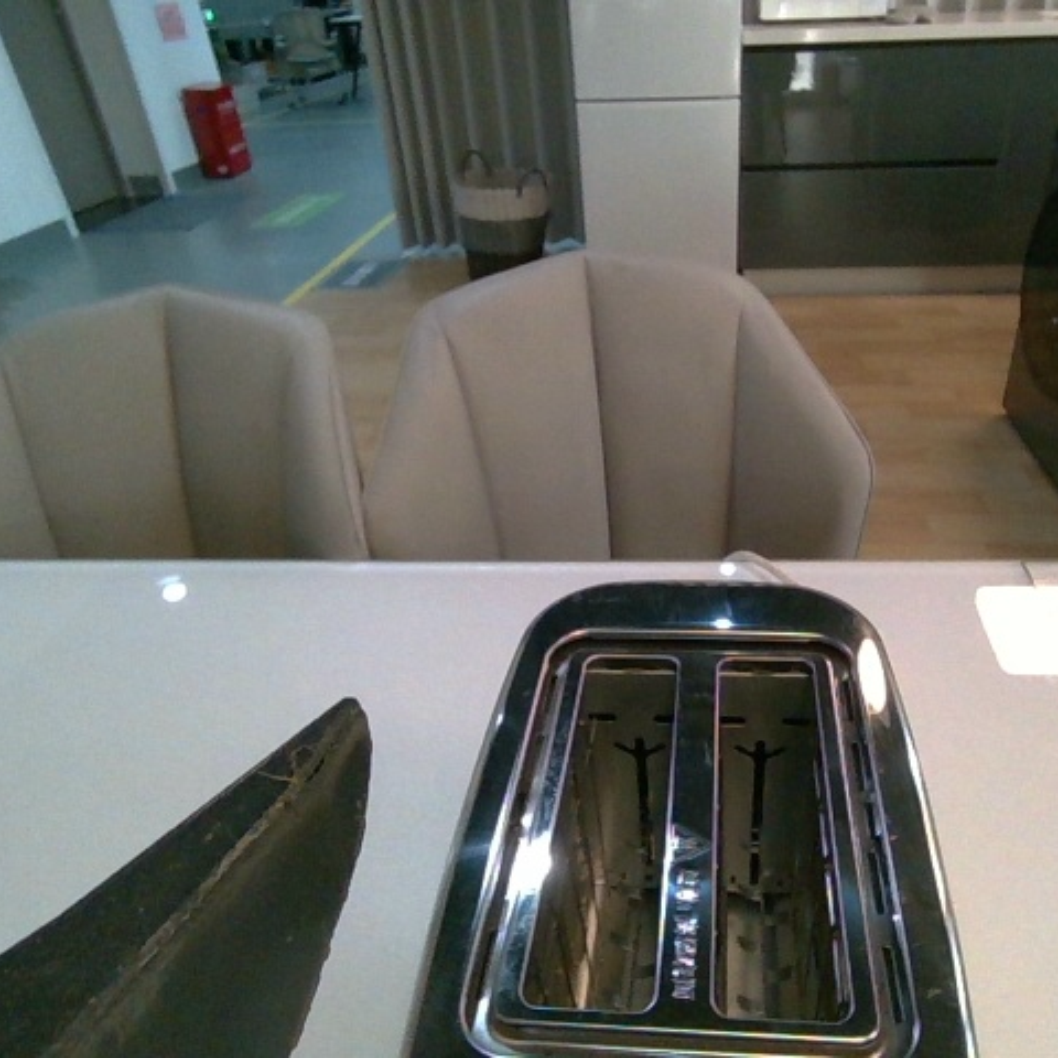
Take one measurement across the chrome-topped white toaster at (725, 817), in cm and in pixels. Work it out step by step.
Physical size ≈ 14.9 cm
Edge pixels: (461, 817), (931, 817)
Size in the image = 931 − 461 = 470 px
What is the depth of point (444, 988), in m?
0.232
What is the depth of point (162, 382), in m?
0.852
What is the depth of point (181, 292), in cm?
85.3
